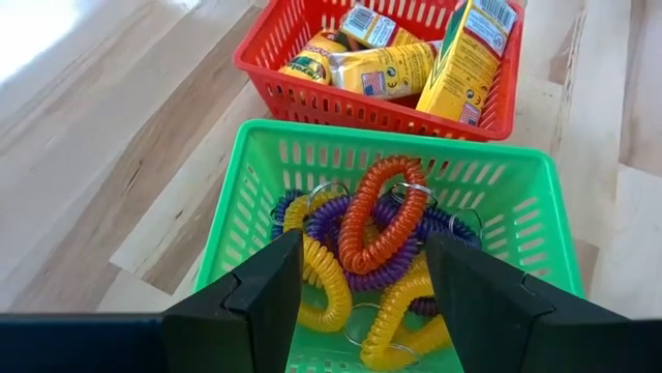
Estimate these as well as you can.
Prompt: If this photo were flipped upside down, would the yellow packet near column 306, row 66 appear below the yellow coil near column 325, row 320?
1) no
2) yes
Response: 2)

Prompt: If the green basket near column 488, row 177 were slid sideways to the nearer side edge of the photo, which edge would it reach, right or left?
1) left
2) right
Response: 2)

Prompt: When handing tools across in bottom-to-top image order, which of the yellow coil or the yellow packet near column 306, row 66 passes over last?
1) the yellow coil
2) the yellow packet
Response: 2)

